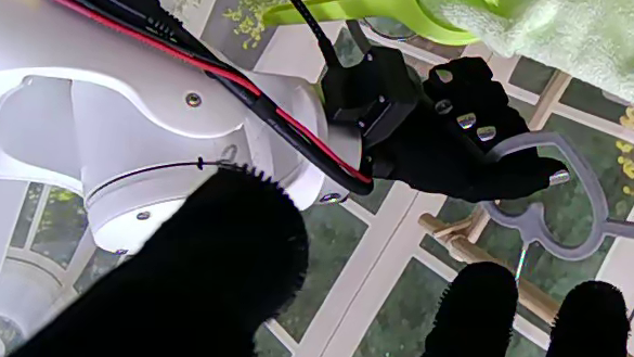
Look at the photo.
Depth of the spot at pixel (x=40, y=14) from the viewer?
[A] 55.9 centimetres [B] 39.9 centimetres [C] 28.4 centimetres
[C] 28.4 centimetres
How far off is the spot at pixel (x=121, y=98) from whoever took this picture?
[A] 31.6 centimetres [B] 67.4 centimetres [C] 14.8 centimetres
[A] 31.6 centimetres
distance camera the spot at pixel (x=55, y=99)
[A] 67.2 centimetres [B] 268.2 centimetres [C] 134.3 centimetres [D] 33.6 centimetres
[D] 33.6 centimetres
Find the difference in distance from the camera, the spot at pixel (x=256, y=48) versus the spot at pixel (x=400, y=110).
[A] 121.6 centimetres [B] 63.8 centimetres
[B] 63.8 centimetres
